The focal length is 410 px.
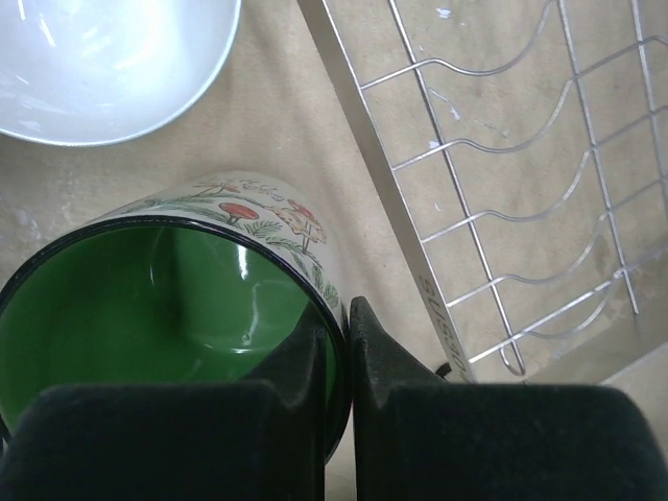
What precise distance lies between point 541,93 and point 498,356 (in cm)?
17.7

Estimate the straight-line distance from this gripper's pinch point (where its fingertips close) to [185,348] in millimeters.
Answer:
81

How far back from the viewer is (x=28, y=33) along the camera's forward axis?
166 millimetres

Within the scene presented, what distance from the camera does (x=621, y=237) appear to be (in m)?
0.294

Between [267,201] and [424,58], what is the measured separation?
0.141m

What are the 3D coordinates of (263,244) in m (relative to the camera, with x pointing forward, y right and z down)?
(0.113, -0.021, -0.003)

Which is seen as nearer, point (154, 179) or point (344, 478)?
point (154, 179)

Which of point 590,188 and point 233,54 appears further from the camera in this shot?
point 590,188

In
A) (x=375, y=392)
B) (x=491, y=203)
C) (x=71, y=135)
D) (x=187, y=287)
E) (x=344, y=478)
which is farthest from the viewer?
(x=344, y=478)

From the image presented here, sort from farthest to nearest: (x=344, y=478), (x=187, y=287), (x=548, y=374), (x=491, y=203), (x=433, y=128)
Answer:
(x=548, y=374) > (x=344, y=478) > (x=491, y=203) > (x=433, y=128) > (x=187, y=287)

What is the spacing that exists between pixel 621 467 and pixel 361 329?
0.079 m

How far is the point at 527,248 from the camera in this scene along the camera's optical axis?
0.276 metres

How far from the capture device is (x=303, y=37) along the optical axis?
0.211m

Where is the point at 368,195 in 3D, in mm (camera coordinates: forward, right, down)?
(240, 16, -35)

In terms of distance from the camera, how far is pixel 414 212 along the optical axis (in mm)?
249

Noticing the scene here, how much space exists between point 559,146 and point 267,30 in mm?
193

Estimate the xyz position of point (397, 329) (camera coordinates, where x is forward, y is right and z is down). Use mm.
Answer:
(266, 36, 47)

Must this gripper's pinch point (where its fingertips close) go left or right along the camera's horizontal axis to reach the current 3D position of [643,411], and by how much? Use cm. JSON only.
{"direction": "right", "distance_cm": 2.5}

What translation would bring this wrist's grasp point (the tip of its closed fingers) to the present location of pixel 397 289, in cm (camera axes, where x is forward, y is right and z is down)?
(10.9, 3.7, 0.5)

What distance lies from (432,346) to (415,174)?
0.115 meters

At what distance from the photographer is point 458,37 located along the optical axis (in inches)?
9.07

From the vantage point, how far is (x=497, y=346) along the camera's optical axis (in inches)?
11.37

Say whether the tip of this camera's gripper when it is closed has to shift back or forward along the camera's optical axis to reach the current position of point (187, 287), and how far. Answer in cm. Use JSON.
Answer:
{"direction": "forward", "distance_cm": 4.2}

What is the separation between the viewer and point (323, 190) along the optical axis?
23.3 centimetres

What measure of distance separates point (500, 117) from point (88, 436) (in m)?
0.265

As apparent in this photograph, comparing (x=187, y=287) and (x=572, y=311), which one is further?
(x=572, y=311)

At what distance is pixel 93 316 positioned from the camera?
0.150 metres
